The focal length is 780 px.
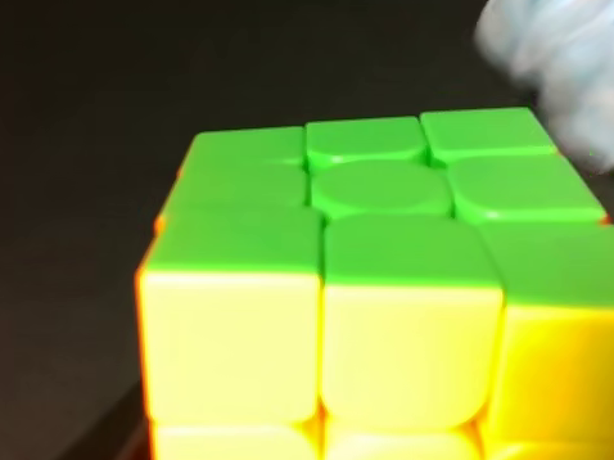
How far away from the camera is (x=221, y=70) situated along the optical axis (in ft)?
1.140

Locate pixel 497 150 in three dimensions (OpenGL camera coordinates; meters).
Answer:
(0.025, 0.011, -0.103)

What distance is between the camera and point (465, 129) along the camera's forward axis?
4.29 inches

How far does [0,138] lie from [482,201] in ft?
0.938

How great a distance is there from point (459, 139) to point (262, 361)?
45 millimetres

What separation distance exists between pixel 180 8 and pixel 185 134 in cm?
6.0

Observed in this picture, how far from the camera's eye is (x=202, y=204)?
89mm

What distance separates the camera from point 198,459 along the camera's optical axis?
8.4cm

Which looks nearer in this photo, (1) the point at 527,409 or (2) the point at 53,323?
(1) the point at 527,409

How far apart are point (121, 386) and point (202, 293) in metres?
0.249

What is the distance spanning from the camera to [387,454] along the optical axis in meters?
0.082

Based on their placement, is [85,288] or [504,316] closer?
[504,316]

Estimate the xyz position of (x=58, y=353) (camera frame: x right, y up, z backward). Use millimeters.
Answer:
(-96, -48, -311)

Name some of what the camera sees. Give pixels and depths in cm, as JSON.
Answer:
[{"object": "cube", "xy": [394, 333], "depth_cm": 7.5}]

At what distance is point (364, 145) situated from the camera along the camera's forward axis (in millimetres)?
105

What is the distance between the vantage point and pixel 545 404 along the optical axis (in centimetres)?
7.9

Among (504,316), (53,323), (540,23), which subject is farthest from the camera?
(53,323)

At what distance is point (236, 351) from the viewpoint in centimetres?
7.8
